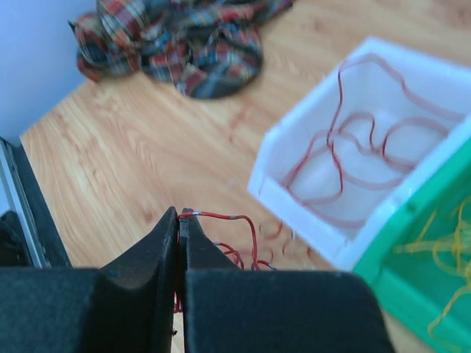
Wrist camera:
- gripper pushed 22 centimeters where it points... still short of the white bin near (408, 90)?
= nope
- What's the approach distance from the fingertips to the green plastic bin near (469, 169) (centimeters)? Number only.
= 6
- How far across, left or right, is the white bin near (408, 90) from the jaws (centimeters)? Number only. Positive means right.
= 20
- What lateral offset separates the green plastic bin near (469, 169) from the gripper's fingertips (centimeters)? Number only. Use signs: + is right.
= 20
- Determine whether the plaid shirt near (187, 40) is within 60 centimeters of the end-effector fingertips.
= yep
